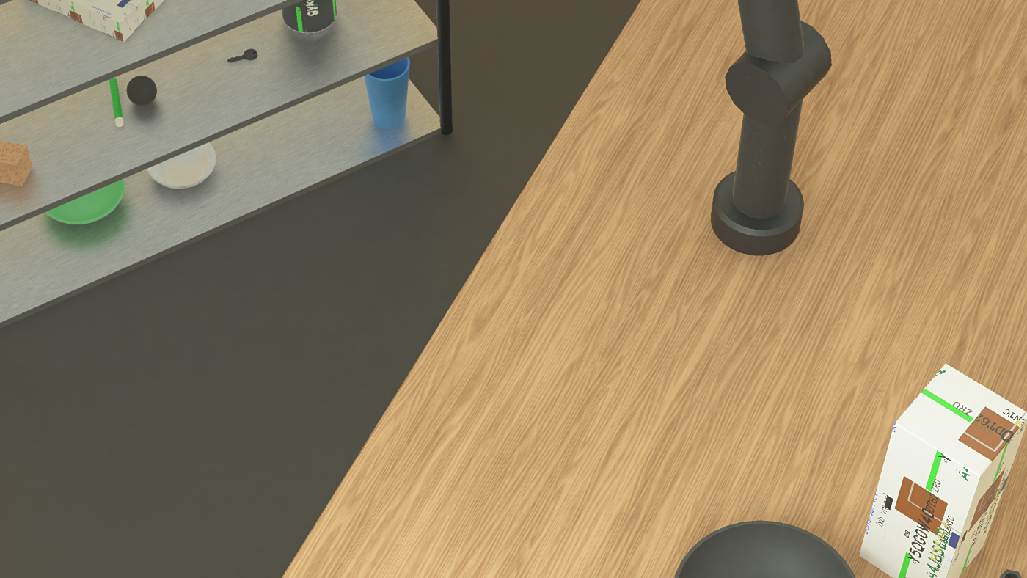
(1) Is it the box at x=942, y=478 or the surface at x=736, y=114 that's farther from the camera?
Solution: the surface at x=736, y=114
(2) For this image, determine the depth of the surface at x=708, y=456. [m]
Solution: 1.72 metres
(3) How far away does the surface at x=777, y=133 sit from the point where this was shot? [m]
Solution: 1.74 metres
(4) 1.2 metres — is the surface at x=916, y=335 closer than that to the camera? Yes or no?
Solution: no
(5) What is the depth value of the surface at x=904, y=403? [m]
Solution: 1.75 metres
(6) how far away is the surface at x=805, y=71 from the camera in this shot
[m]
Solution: 1.69 metres
